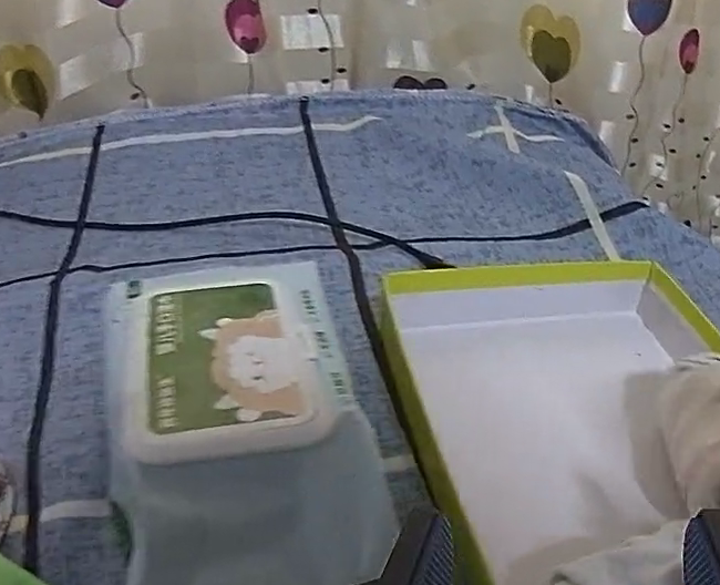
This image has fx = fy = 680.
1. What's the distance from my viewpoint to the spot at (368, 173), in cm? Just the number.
46.8
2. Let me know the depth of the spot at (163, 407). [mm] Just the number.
197
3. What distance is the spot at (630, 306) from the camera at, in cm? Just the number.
35.1
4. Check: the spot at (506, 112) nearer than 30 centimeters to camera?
No.
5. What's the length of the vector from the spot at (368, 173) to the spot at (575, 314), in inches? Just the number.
7.4
